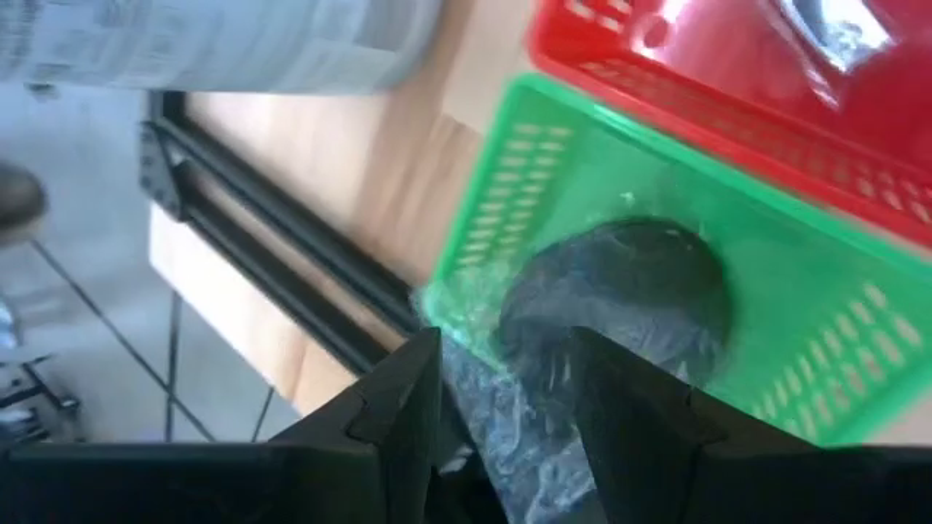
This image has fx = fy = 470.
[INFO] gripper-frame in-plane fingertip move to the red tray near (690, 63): 7.5 centimeters to the right and 6.7 centimeters up
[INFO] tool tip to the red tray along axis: 10.1 centimeters
